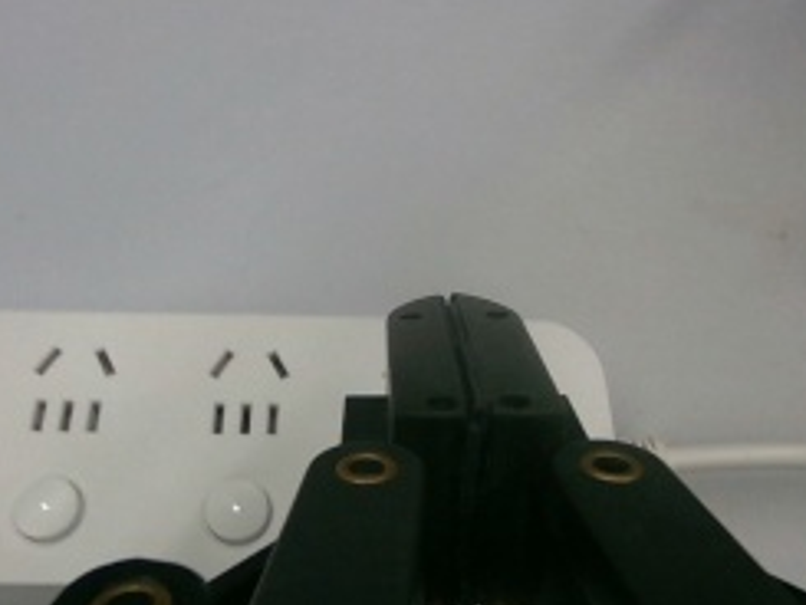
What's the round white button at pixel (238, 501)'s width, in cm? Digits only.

1.4

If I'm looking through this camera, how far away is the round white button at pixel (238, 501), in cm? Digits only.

16.1

